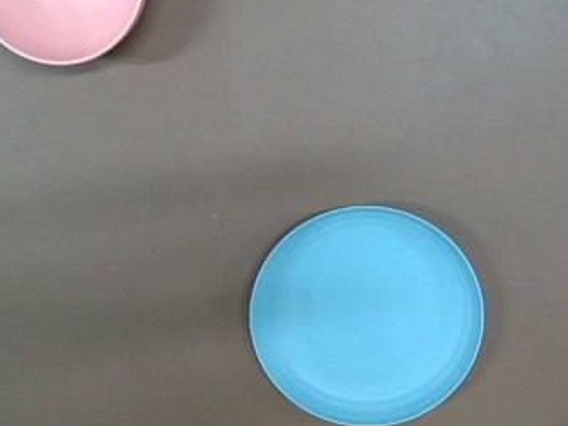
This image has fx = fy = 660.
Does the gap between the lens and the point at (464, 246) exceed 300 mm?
yes
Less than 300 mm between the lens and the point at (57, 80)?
no
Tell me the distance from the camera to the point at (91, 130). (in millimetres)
580 mm
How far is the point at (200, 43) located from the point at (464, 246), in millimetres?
278 mm
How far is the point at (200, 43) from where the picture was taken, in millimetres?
554 mm
